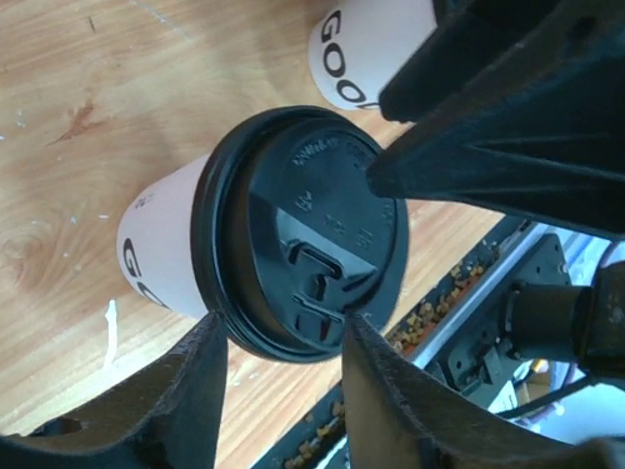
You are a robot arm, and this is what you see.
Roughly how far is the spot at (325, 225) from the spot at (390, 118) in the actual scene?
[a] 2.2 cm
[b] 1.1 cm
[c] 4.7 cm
[c]
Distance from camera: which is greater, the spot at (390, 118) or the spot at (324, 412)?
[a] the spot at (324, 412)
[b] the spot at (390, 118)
[a]
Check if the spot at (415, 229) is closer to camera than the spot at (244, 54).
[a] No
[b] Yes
[a]
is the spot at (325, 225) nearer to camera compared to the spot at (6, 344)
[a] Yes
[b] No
[a]
